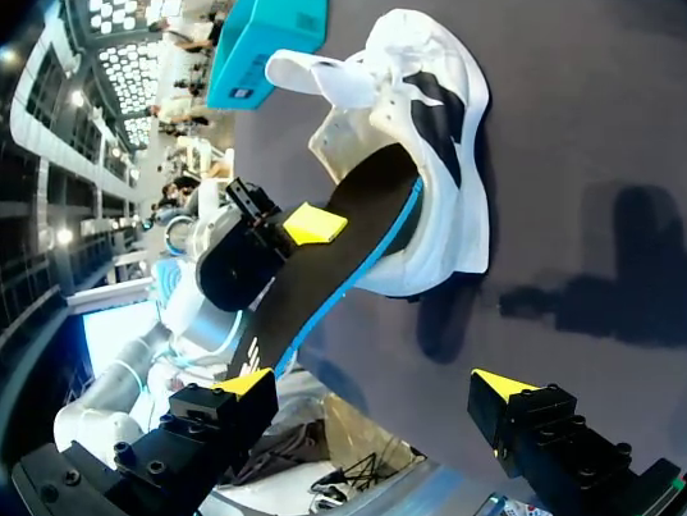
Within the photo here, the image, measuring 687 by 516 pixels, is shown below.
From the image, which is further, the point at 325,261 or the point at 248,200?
the point at 248,200

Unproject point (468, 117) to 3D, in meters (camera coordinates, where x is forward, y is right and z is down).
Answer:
(0.181, 0.098, -0.118)

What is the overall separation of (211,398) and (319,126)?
414 millimetres

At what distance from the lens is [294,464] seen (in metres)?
2.421

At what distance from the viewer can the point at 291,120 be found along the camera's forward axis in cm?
47.3

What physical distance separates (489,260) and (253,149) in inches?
25.76

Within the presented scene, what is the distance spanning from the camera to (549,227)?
6.34 inches

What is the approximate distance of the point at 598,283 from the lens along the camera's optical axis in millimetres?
130

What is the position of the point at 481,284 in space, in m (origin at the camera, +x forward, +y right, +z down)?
(0.217, 0.123, 0.023)

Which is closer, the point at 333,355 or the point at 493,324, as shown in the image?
the point at 493,324

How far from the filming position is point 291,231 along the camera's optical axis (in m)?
0.188

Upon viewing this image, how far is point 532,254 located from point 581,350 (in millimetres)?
91

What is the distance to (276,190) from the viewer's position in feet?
1.788

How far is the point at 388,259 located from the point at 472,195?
91 millimetres

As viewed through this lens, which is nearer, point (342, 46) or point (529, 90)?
point (529, 90)

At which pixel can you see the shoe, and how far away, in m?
(426, 141), 0.158 m

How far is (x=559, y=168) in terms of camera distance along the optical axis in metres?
0.146

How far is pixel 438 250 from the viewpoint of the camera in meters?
0.168
